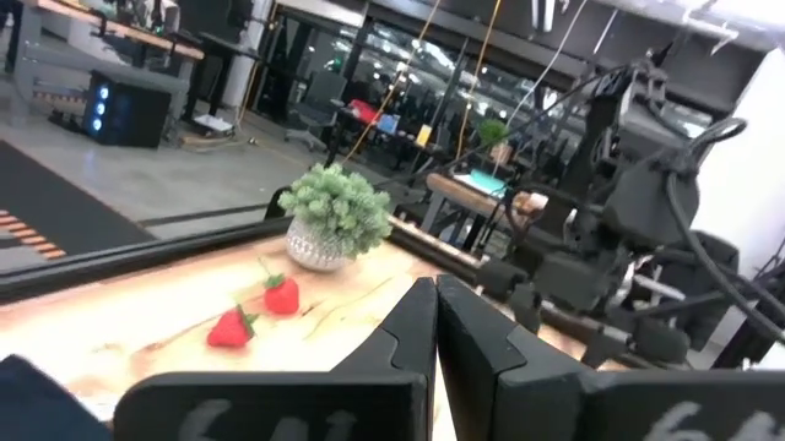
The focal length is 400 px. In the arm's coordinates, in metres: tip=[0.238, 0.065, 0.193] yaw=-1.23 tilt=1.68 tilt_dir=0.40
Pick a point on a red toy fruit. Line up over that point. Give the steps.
Red toy fruit: at (233, 332)
Going straight down, the gripper lands: below the picture
Error right in the picture ~ -0.090 m
Error up in the picture ~ 0.211 m
Picture right, in the arm's axes = (cos(yaw), sin(yaw)) = (cos(-1.23), sin(-1.23)) = (0.334, -0.942)
Picture up, in the arm's axes = (-sin(yaw), cos(yaw)) = (0.942, 0.334)
Move = error right * picture right + error up * picture up = -0.090 * (0.334, -0.942) + 0.211 * (0.942, 0.334) = (0.169, 0.155) m
Target = tip + move = (0.238, 0.065) + (0.169, 0.155) = (0.407, 0.220) m
Distance to move = sqrt(0.169**2 + 0.155**2) = 0.229 m
Lined up before moving (within 0.02 m)? 0.229 >= 0.02, so no
